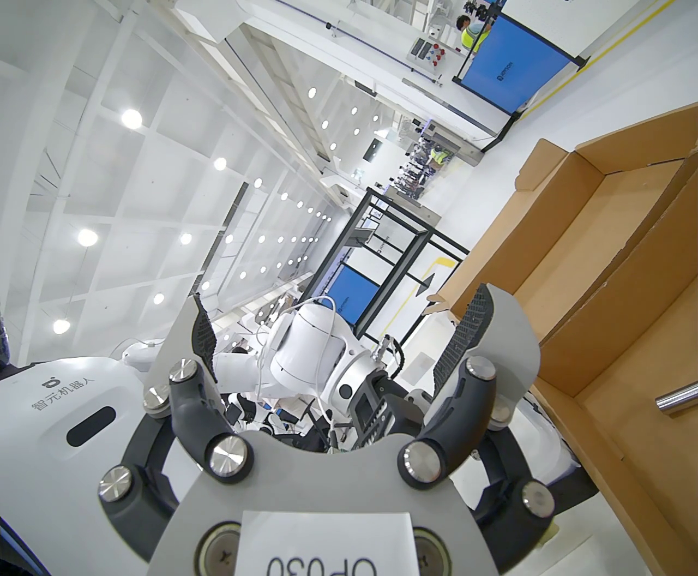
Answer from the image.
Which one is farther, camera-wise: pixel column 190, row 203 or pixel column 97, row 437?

pixel column 190, row 203

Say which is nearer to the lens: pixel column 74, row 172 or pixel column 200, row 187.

pixel column 74, row 172

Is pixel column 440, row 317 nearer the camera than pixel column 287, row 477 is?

nope

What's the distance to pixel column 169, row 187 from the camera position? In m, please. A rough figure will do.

3.3m

